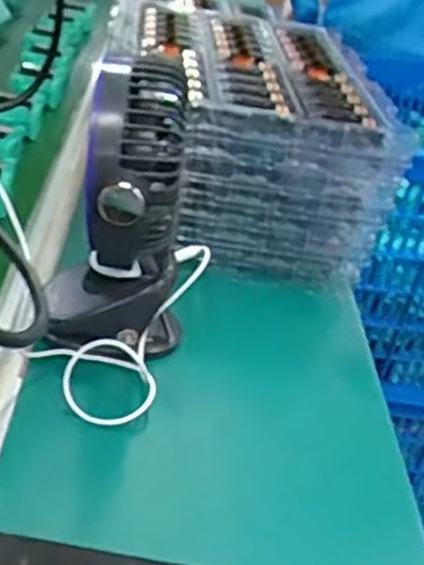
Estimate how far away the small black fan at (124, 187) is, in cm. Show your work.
Opposite edges: (156, 55), (147, 357)
Real span ≈ 23.1 cm
Span in the image = √((156 - 147)² + (357 - 55)²) = 302 px
Focal length ≈ 750 px
Distance = focal length × real span / span in the image = 750 × 23.1 / 302 = 57.4 cm
